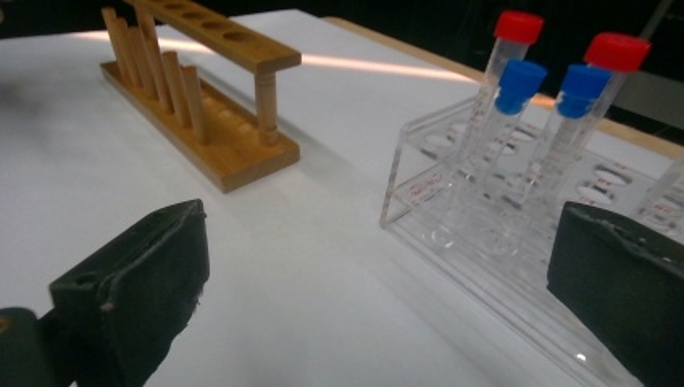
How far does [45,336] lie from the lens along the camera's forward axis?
0.052 m

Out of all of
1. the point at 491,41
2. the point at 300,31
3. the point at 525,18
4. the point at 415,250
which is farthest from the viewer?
the point at 491,41

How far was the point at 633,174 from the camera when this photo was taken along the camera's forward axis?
0.175 meters

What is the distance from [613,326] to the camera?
6.9 cm

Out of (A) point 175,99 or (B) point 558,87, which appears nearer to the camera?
(A) point 175,99

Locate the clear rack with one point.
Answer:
(450, 218)

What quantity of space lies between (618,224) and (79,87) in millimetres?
433

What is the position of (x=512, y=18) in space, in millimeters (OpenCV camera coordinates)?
(86, -88, 176)

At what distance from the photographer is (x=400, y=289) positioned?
194 millimetres

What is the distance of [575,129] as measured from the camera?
6.39 inches

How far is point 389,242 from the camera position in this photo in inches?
8.70

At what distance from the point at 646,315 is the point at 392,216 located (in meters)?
0.173

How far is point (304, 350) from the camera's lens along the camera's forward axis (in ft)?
0.534

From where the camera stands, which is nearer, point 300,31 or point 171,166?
point 171,166

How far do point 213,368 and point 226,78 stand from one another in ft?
1.061

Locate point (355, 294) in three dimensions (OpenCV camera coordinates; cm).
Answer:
(0.8, 5.5, 18.9)

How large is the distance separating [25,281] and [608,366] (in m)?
0.285

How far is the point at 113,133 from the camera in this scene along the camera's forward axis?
28.9 cm
